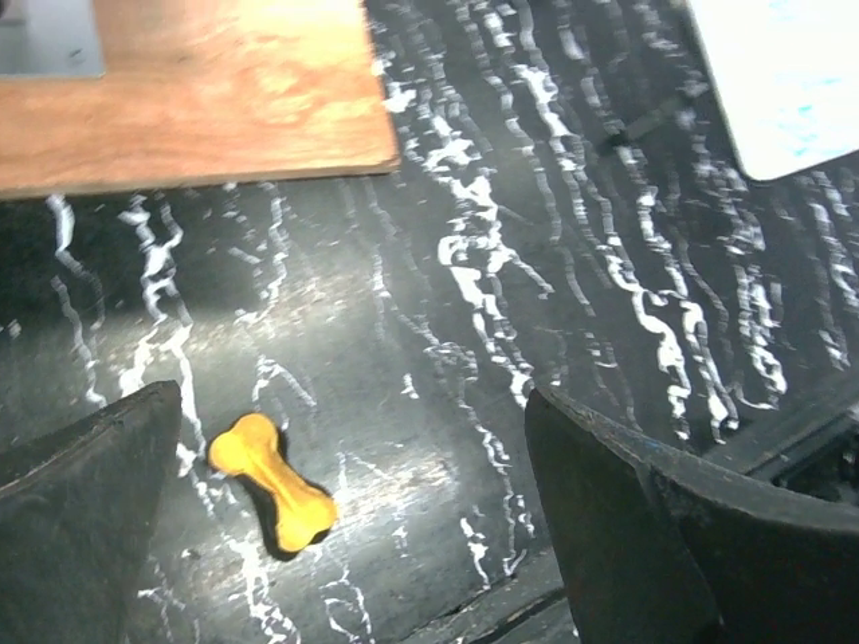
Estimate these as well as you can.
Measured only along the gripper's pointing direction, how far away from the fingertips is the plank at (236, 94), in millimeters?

~241 mm

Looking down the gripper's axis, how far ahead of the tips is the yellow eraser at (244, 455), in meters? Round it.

~0.06 m

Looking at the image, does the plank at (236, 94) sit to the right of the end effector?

no

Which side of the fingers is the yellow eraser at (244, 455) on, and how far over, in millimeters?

left: 55 mm

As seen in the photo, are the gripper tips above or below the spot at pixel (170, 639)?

above

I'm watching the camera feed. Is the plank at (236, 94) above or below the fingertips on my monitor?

above

